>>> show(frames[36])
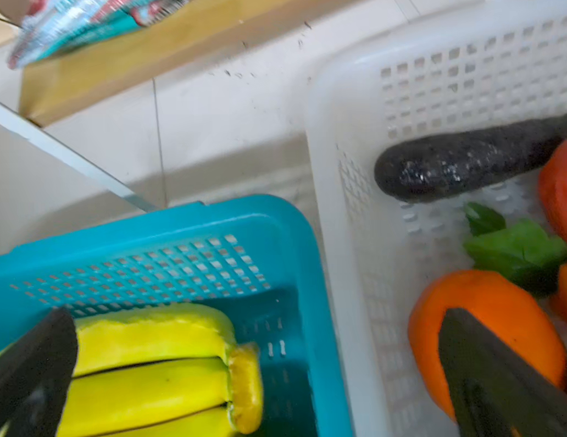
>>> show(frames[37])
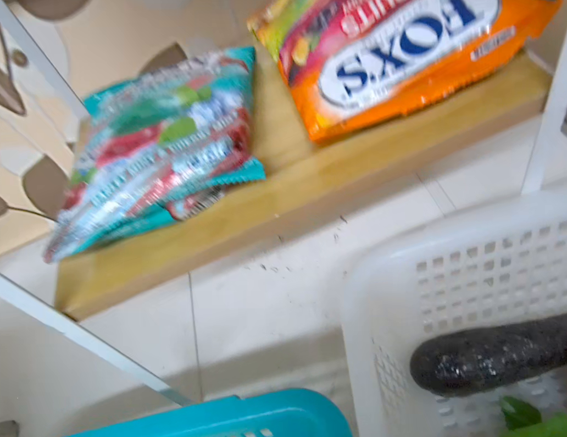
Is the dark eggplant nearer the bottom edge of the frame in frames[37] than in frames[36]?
Yes.

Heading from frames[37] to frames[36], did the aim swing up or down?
Down.

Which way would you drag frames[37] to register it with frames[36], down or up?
Up.

